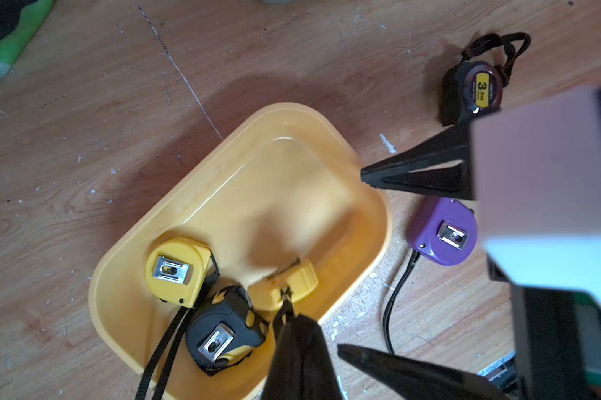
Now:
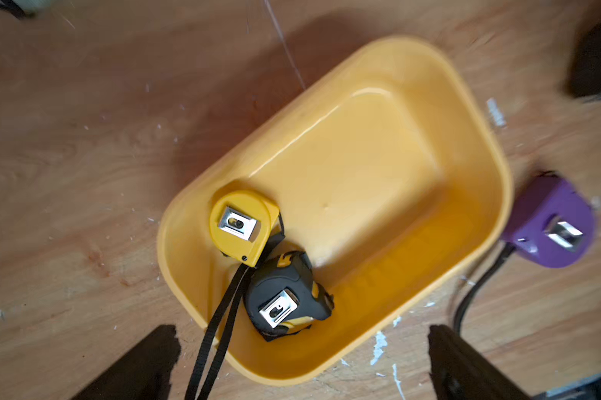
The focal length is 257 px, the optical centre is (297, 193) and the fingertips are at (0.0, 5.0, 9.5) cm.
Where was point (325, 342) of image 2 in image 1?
[260, 367]
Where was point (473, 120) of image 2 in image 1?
[353, 158]
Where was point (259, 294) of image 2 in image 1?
[196, 333]
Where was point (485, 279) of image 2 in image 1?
[401, 284]
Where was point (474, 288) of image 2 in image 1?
[394, 293]
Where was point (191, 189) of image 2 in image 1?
[120, 246]
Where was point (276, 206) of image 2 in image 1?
[208, 248]
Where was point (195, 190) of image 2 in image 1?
[124, 246]
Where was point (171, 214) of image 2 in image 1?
[101, 272]
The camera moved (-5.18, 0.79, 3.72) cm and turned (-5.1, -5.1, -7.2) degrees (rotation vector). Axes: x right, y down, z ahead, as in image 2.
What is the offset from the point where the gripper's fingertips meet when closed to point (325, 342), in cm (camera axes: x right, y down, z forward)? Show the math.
Match in image 1: (260, 367)
Lens distortion: small
Without the rotation = (260, 367) rotated by (5.1, 5.1, 7.2) degrees = (266, 330)
Disparity in x = 266 − 325 = -59 px
Pixels from centre = 266 − 297 = -31 px
Depth = (focal length × move right − pixels from centre × move ahead) / disparity = (257 × (-5.18) − (-31) × 3.72) / (-59) = (-1331.26 − (-115.32)) / (-59) = -1215.94 / (-59) = 20.6 cm
Right of the camera ≈ 2.3 cm
Down from the camera ≈ 11.2 cm
Offset = (right, down, depth) − fingertips = (2.3, 11.2, 20.6) − (0.0, 5.0, 9.5) = (2.3, 6.2, 11.1) cm
If I closed now, would that point be between the fingertips? no
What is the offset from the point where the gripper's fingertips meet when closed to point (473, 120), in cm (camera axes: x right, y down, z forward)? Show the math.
Match in image 1: (353, 158)
Lens distortion: small
Without the rotation = (353, 158) rotated by (5.1, 5.1, 7.2) degrees = (384, 142)
Disparity in x = 384 − 473 = -89 px
Pixels from centre = 384 − 297 = 87 px
Depth = (focal length × move right − pixels from centre × move ahead) / disparity = (257 × (-5.18) − 87 × 3.72) / (-89) = (-1331.26 − 323.64) / (-89) = -1654.9 / (-89) = 18.6 cm
Right of the camera ≈ 12.8 cm
Down from the camera ≈ -4.9 cm
Offset = (right, down, depth) − fingertips = (12.8, -4.9, 18.6) − (0.0, 5.0, 9.5) = (12.8, -9.9, 9.1) cm
If I closed now, would that point be between the fingertips? no
